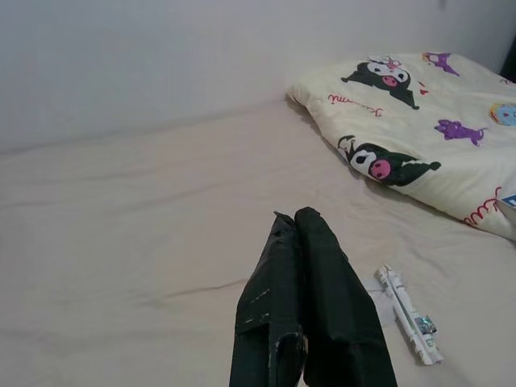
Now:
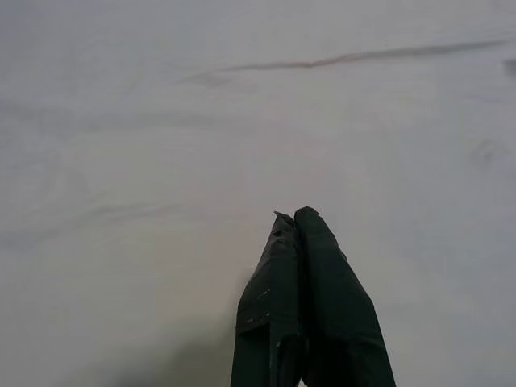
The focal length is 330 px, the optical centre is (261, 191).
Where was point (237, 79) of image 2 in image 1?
[174, 299]
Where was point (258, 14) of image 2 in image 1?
[188, 245]
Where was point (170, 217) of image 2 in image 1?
out of view
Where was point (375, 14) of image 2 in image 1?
[253, 245]
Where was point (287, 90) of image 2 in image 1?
[201, 307]
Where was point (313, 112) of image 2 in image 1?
[213, 323]
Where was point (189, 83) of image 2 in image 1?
[146, 303]
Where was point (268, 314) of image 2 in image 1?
on the gripper
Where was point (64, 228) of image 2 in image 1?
out of view
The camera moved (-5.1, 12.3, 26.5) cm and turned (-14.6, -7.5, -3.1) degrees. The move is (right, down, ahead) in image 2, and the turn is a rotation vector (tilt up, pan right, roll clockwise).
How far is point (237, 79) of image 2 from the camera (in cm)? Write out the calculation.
In image 1: (174, 299)
Lens distortion: small
With the camera's turn undone = (174, 299) rotated by (14.6, 7.5, 3.1) degrees = (219, 206)
Shift in y = 206 - 79 = 127 px
Pixels from centre = 206 - 191 = 15 px
Depth = (focal length × move down - pixels from centre × move ahead) / shift = (330 × 12.3 - 15 × 26.5) / 127 = (4059 - 397.5) / 127 = 3661.5 / 127 = 28.8 cm
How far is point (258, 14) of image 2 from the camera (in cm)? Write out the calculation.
In image 1: (188, 245)
Lens distortion: small
With the camera's turn undone = (188, 245) rotated by (14.6, 7.5, 3.1) degrees = (232, 157)
Shift in y = 157 - 14 = 143 px
Pixels from centre = 157 - 191 = -34 px
Depth = (focal length × move down - pixels from centre × move ahead) / shift = (330 × 12.3 - (-34) × 26.5) / 143 = (4059 - (-901)) / 143 = 4960 / 143 = 34.7 cm
